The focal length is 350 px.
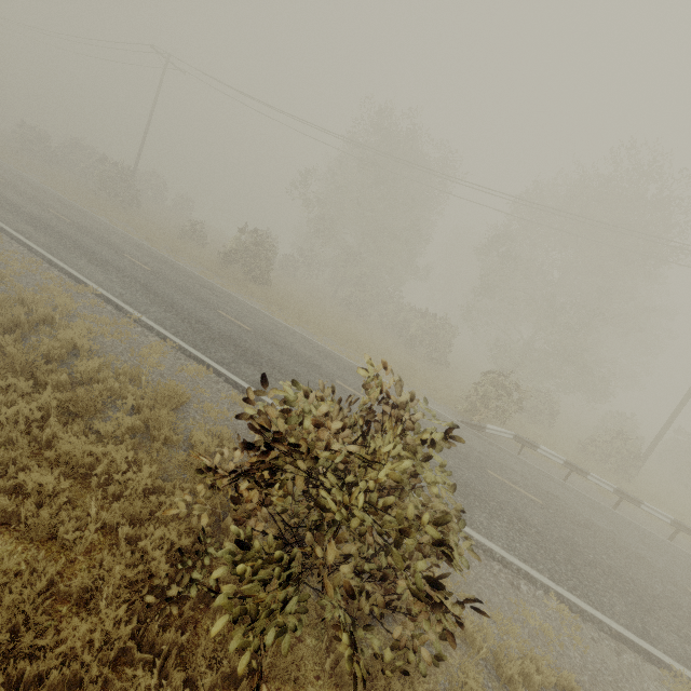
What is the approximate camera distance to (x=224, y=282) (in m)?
20.6

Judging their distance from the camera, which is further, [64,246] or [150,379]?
[64,246]

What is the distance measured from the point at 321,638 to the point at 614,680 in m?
5.49

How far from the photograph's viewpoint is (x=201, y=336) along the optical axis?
37.1 feet

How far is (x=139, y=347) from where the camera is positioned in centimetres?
944

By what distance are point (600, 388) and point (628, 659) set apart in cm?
2132

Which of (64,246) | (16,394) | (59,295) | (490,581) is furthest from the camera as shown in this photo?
(64,246)

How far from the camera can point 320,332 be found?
62.8ft

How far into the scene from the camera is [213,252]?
2812 centimetres

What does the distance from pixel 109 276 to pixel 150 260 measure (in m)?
4.61

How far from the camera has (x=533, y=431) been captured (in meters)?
18.7

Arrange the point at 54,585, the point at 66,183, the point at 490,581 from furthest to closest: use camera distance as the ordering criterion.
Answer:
the point at 66,183 > the point at 490,581 > the point at 54,585

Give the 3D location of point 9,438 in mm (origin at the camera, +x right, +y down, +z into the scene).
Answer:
(-5209, 1447, 5352)

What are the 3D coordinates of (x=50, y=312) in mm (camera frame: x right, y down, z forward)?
(-7251, -809, 8484)

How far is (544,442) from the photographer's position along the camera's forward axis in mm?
17734

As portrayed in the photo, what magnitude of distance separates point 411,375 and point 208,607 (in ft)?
50.9

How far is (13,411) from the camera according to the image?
539 cm

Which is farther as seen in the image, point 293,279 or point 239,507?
point 293,279

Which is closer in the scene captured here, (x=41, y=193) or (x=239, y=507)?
(x=239, y=507)

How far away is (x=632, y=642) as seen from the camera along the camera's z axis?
6.89 m

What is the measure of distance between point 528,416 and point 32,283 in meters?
24.0

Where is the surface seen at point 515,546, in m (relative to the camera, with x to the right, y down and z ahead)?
(3.97, 4.70, 8.07)
